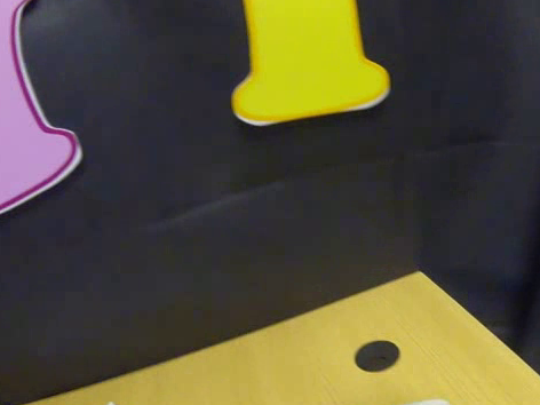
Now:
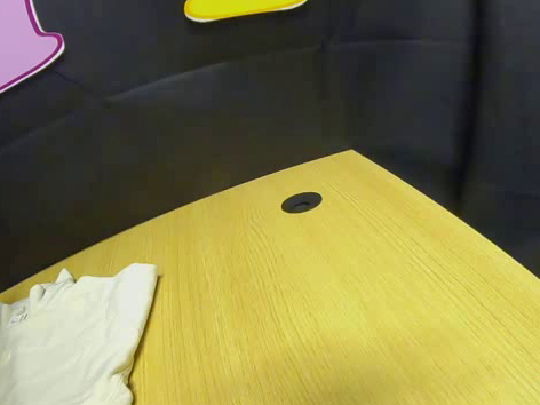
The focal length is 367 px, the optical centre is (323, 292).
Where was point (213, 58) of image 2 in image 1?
[270, 175]
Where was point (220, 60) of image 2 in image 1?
[280, 177]
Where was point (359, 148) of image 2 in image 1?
[428, 269]
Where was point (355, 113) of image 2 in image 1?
[427, 232]
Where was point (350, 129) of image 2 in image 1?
[420, 249]
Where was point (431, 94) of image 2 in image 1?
[509, 207]
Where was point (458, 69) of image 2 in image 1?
[538, 177]
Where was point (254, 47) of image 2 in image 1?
[320, 160]
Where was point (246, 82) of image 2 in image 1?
[311, 204]
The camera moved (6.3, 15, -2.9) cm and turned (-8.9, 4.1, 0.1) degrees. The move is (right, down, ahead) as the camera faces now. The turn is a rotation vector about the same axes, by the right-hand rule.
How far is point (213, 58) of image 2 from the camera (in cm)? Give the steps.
Same point in image 1: (270, 175)
Lens distortion: too large to triangulate
Depth ≈ 37.5 cm
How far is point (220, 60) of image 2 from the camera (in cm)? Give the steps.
Same point in image 1: (280, 177)
Lens distortion: too large to triangulate
Depth ≈ 38.1 cm
